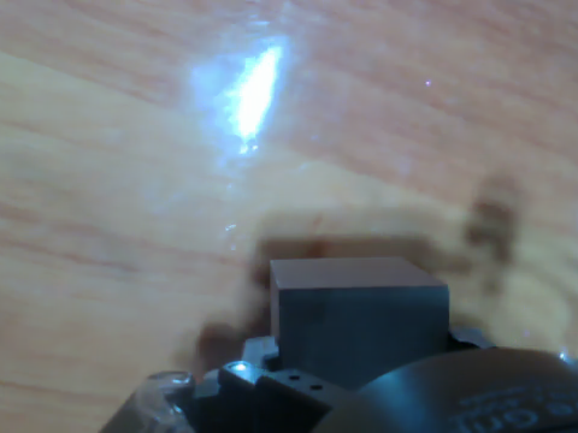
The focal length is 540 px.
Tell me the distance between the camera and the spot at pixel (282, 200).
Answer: 292mm
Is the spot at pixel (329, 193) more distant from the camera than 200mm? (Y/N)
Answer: Y
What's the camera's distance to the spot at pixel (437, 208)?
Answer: 298mm
